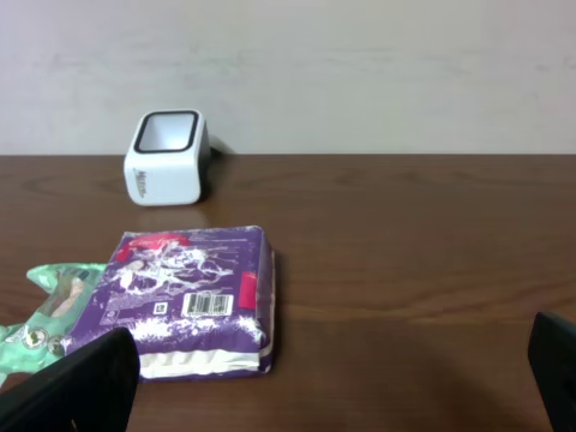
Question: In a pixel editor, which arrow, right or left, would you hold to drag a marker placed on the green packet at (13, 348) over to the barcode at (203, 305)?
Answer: Right

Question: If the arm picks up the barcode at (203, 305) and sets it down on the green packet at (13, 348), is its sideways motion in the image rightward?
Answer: No

